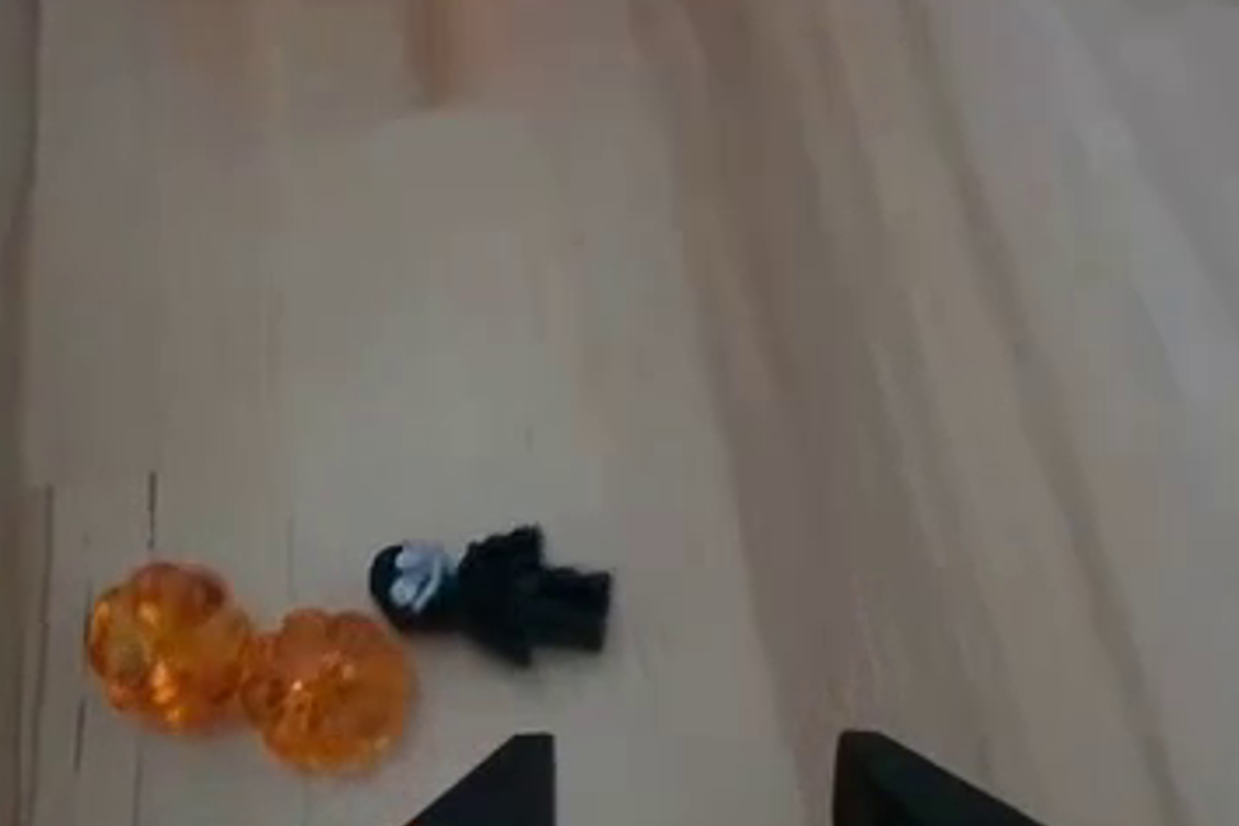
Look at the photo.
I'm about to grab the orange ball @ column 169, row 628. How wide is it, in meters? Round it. Around 0.02 m.
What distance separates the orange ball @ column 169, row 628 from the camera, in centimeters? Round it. Around 16 cm.
